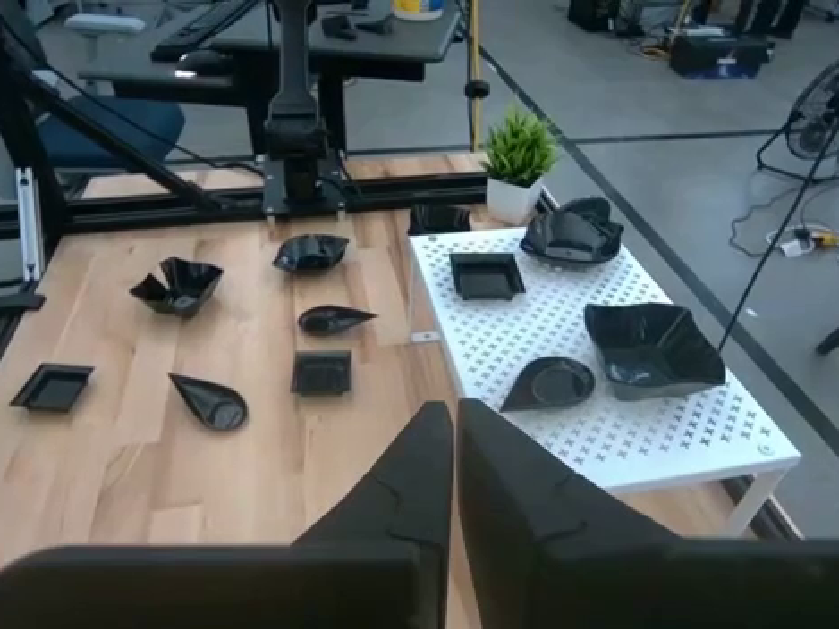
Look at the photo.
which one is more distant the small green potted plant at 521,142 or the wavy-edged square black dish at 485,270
The small green potted plant.
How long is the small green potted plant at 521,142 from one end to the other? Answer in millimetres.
148 millimetres.
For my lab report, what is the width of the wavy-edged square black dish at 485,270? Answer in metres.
0.063 metres.
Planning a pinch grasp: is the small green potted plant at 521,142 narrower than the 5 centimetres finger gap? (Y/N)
N.
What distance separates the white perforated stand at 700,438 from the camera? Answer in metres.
0.411 metres.
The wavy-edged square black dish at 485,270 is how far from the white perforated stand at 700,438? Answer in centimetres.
23.2 centimetres.
